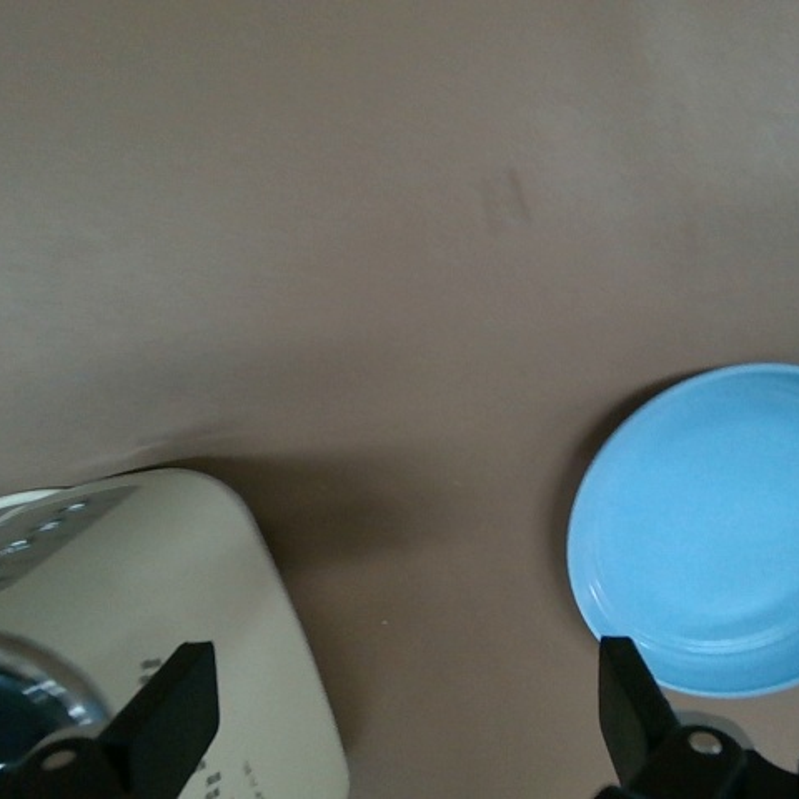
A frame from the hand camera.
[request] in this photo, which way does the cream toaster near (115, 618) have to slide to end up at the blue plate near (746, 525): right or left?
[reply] Right
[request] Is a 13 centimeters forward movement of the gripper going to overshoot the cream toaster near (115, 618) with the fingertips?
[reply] Yes
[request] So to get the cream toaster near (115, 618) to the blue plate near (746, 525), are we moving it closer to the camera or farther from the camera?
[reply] Farther
